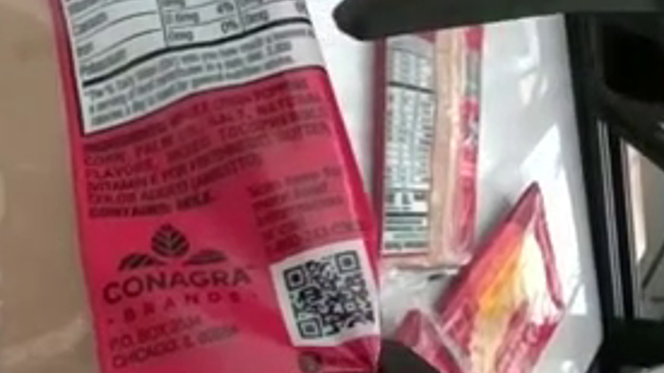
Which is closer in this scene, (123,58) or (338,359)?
(338,359)

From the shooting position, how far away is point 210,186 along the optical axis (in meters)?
0.11

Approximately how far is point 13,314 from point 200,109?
0.04 meters

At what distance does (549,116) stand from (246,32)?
488mm

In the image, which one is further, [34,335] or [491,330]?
[491,330]

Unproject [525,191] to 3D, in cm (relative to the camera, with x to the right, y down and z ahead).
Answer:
(12.5, 0.4, 51.5)

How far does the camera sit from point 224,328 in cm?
10.0

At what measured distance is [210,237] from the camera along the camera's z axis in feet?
0.35

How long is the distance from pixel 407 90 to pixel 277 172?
0.29 meters

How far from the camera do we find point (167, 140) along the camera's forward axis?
4.41 inches

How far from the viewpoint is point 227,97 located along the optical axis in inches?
4.43

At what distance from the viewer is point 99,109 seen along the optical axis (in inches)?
4.57

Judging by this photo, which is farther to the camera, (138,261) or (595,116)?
(595,116)

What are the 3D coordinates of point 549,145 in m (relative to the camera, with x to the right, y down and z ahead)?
(0.155, -0.028, 0.571)

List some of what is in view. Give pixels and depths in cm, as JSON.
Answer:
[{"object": "packet", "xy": [34, 145], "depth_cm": 11.7}]

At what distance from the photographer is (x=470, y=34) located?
0.44 metres

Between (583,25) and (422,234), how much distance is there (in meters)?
0.28

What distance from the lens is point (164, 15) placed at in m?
0.12
